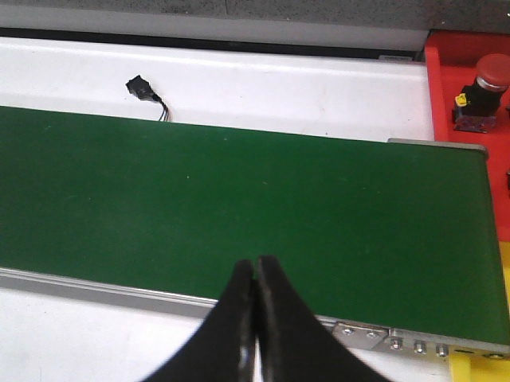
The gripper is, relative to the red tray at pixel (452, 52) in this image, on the left.
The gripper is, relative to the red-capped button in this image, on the left.
